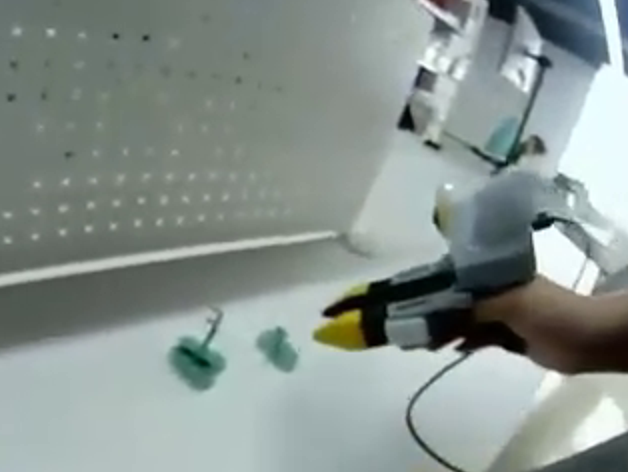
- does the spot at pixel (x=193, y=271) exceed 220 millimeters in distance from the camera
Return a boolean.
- True
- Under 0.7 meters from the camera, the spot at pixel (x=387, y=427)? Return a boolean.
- True
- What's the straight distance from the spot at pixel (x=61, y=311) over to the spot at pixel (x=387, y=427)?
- Approximately 31.5 centimeters.
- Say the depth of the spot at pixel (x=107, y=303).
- Approximately 35.1 centimeters.
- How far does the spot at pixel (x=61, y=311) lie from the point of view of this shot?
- Approximately 31.9 centimeters.
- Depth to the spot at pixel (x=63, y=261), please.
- Approximately 35.1 centimeters.
